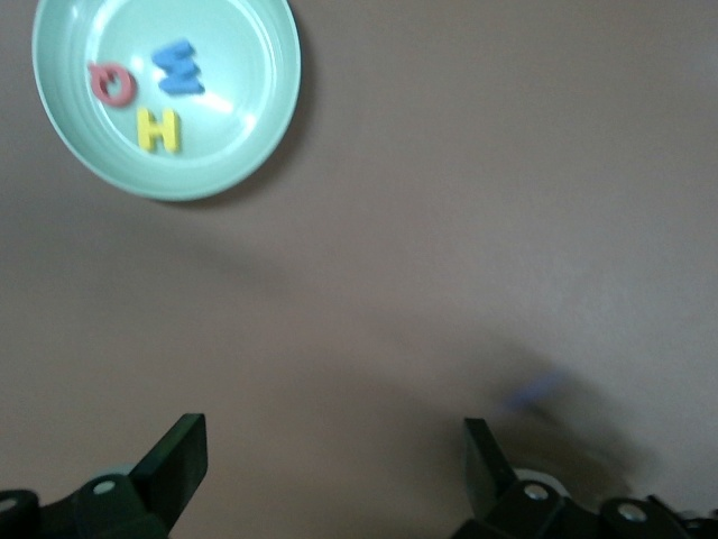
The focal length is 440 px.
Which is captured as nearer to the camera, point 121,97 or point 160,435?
point 121,97

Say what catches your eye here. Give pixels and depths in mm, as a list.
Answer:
- green plate [258,101]: 341 mm

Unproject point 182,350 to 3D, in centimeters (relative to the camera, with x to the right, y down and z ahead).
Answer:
(-15.6, 6.6, 37.4)

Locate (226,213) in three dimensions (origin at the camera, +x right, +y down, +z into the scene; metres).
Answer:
(-0.113, -0.050, 0.359)

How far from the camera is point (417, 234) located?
1.193ft

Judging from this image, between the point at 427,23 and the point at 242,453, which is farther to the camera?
the point at 242,453

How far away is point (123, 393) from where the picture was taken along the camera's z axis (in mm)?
378

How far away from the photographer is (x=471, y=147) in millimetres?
355

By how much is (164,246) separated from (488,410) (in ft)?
1.029

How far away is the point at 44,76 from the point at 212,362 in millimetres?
254

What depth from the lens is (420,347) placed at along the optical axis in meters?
0.377

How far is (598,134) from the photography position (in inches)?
13.99

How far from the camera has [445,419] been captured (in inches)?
15.18

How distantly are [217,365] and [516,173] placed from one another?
0.301 m

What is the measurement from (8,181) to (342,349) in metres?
0.309

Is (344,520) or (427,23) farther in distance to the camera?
(344,520)

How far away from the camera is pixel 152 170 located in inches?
13.56

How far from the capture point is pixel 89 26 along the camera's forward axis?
33.3 cm
